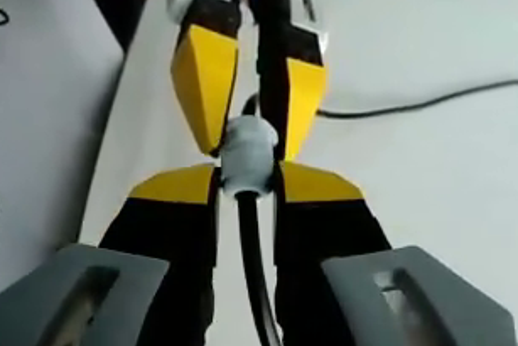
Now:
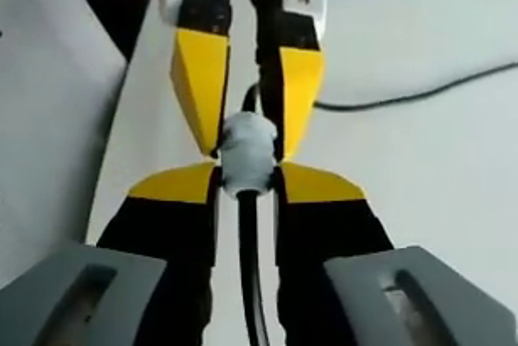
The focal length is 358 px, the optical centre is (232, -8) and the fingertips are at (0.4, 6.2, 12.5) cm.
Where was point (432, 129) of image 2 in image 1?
[423, 140]
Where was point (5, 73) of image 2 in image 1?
[7, 60]
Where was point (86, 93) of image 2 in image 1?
[84, 85]
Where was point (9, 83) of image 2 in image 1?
[10, 71]
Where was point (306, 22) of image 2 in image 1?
[311, 38]
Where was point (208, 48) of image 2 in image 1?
[218, 49]
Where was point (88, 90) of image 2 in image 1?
[86, 81]
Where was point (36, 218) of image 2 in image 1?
[31, 211]
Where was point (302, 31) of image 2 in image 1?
[307, 45]
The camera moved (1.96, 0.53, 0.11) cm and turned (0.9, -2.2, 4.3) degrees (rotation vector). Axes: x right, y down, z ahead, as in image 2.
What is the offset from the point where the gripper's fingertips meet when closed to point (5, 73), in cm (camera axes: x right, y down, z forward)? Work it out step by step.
Match in image 1: (7, 60)
Lens distortion: too large to triangulate
Depth by eye: about 25.0 cm
Right of the camera: about -18.9 cm
Down from the camera: about 6.7 cm
Offset = (right, down, depth) - fingertips = (-18.9, 6.7, 25.0) - (0.4, 6.2, 12.5) = (-19.3, 0.5, 12.5) cm
Is that point where the fingertips would close? no
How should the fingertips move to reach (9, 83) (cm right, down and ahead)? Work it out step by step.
Match in image 1: (10, 71)
Lens distortion: too large to triangulate
Depth by eye: about 25.0 cm
Right of the camera: about -18.6 cm
Down from the camera: about 7.6 cm
Offset = (right, down, depth) - fingertips = (-18.6, 7.6, 25.0) - (0.4, 6.2, 12.5) = (-19.0, 1.4, 12.5) cm
Is that point where the fingertips would close? no
